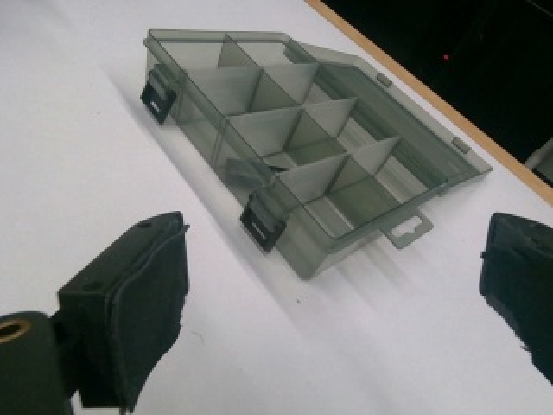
Q: So is the spot at (512,289) further from the camera than 5.2 cm, would you say? Yes or no?
A: Yes.
Q: Depth of the spot at (351,108) from the viewer?
A: Approximately 30 cm.
Q: Is the spot at (533,37) more remote from the camera than the spot at (21,134)? Yes or no?
A: Yes.
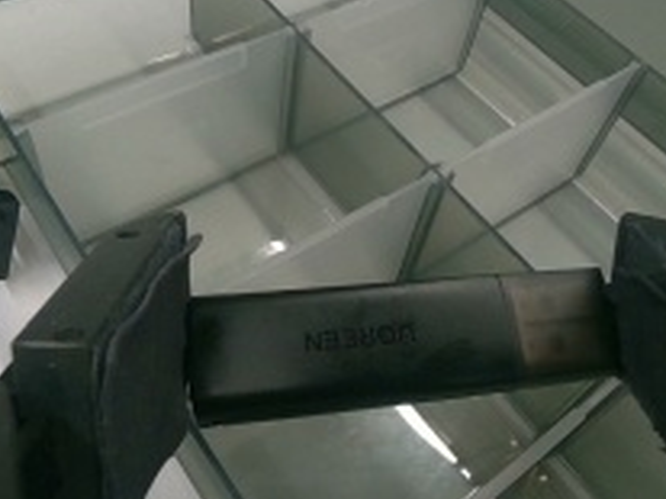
Q: So is the spot at (397,455) further from the camera than 20 cm, would you say? Yes or no?
A: No.
Q: Depth of the spot at (490,217) from the viewer?
A: Approximately 17 cm.
Q: Is the spot at (468,429) more remote from the camera than the spot at (316,375)? Yes or no?
A: Yes.
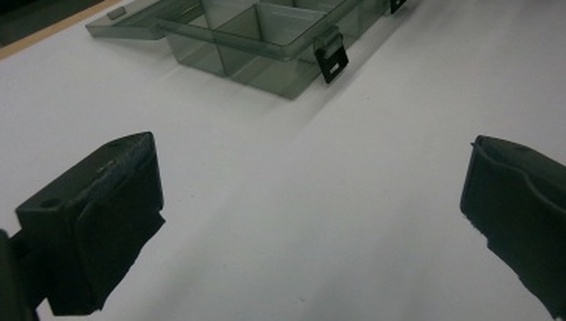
Q: So is the spot at (255,174) further from the camera than 30 cm, would you say? Yes or no?
A: No.
Q: Depth of the spot at (490,216) from the viewer?
A: Approximately 8 cm.
Q: Is the spot at (28,81) more remote from the camera than the spot at (403,141)? Yes or no?
A: Yes.
